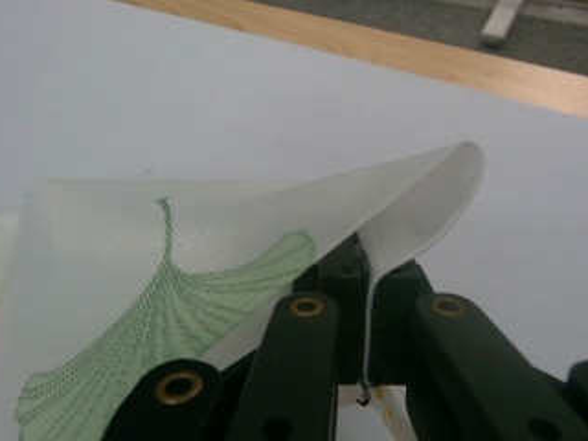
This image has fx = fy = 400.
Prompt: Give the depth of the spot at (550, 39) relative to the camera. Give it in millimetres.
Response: 944mm

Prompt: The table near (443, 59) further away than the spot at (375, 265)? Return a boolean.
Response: true

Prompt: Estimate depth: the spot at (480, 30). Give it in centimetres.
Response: 102.6cm

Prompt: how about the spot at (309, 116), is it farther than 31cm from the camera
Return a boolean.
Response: false

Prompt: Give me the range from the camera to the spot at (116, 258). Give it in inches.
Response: 8.0in

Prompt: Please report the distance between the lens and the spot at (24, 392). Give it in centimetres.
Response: 17.6cm

